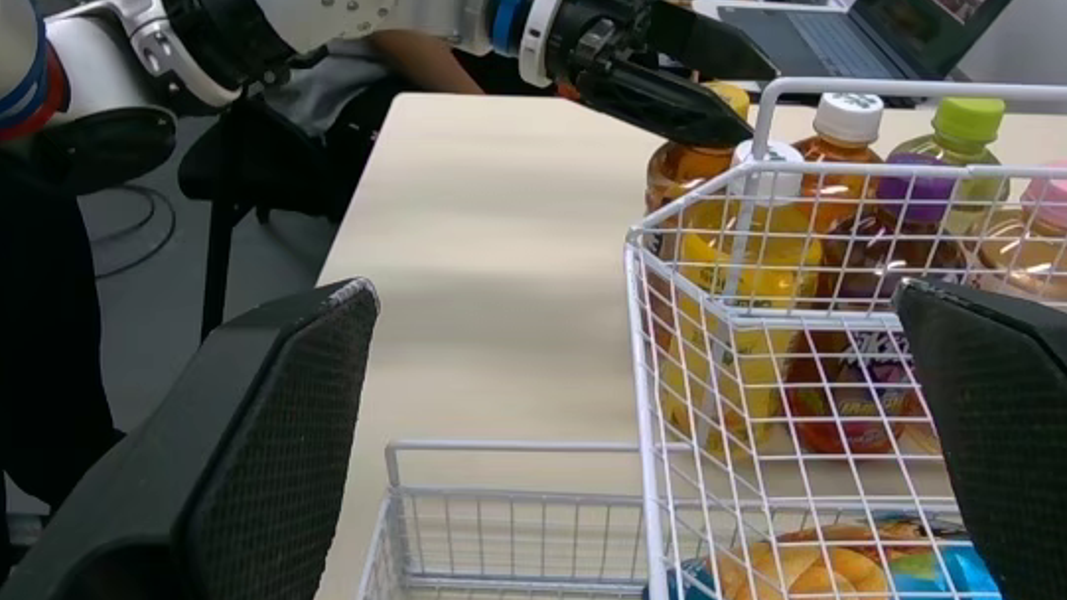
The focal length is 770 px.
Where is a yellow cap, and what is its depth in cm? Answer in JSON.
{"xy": [971, 119], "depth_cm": 36.5}
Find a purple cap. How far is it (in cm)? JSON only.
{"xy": [902, 198], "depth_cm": 32.2}
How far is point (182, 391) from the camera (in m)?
0.07
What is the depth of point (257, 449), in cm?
6.5
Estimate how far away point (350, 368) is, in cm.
9.1
